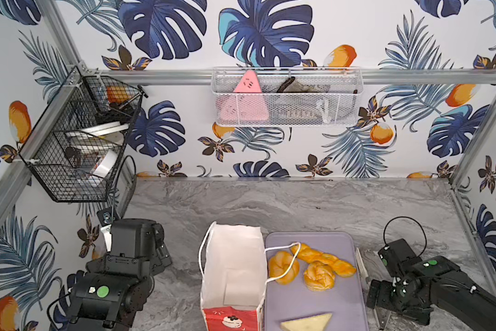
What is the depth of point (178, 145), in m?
1.16
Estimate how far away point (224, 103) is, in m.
0.94
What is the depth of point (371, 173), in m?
1.26
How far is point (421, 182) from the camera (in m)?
1.24
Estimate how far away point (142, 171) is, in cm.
125.0
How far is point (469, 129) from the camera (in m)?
1.10
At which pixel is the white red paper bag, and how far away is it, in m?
(232, 264), 0.915 m
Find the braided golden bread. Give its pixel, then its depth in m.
(318, 276), 0.944 m
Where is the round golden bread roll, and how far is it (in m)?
(284, 268), 0.973 m
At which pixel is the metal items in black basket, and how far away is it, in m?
(94, 150), 0.839 m
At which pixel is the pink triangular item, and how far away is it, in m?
(247, 104), 0.885 m
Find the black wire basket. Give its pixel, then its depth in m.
(76, 148), 0.828 m
